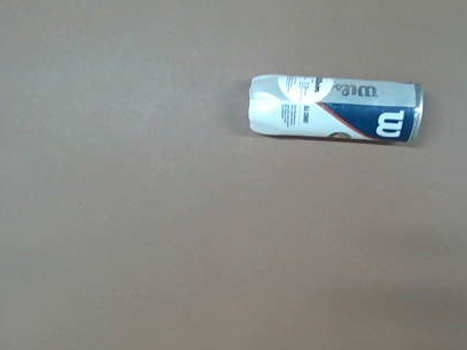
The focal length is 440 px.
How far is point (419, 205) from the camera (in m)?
0.636
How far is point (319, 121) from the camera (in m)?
0.551
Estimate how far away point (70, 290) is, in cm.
66.9
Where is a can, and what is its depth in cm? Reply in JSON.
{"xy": [317, 107], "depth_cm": 54.4}
